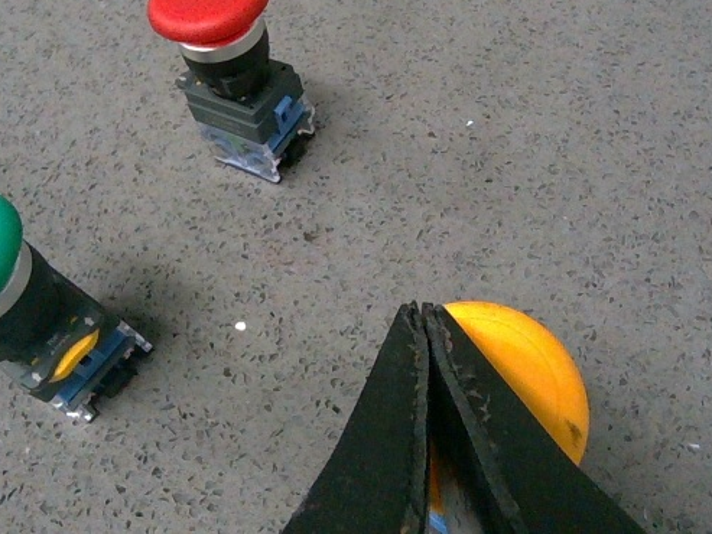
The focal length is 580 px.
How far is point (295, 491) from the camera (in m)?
0.160
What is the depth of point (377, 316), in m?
0.185
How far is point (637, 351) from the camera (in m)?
0.171
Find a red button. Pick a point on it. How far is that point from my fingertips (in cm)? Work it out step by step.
Where the fingertips would meet: at (399, 323), depth ≈ 10.0 cm
Red button: at (207, 3), depth ≈ 16.6 cm
Forward = object depth - fingertip depth = 16.6 - 10.0 = 6.6 cm
Right of the fingertips ≈ -5.1 cm
Down from the fingertips ≈ -7.8 cm
Straight-line distance = √(forward² + right² + down²) = √(6.6² + (-5.1)² + (-7.8)²) = 11.4 cm
